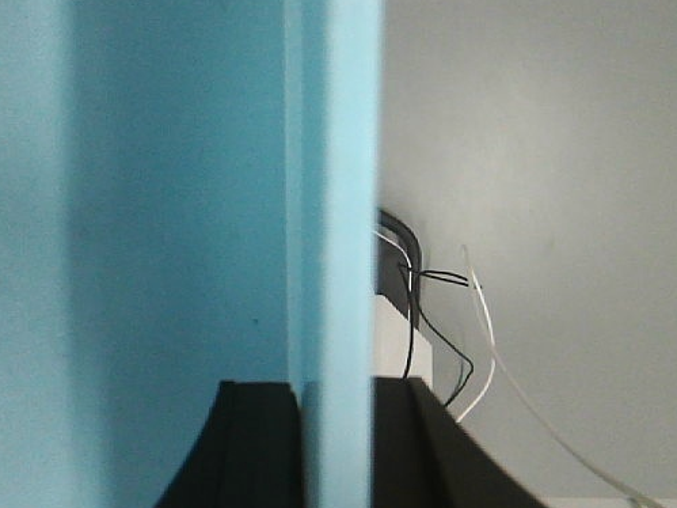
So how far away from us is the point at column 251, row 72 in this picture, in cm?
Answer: about 20.3 cm
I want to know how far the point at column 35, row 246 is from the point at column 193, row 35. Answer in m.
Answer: about 0.077 m
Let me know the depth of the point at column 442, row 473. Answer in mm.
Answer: about 87 mm
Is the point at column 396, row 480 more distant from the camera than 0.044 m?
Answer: yes
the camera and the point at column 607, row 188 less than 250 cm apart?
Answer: yes
